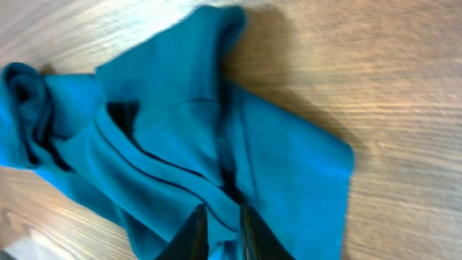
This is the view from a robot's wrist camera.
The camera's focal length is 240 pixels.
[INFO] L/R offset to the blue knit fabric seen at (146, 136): 6.0 cm to the left.
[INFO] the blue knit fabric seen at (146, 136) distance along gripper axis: 8.0 cm.
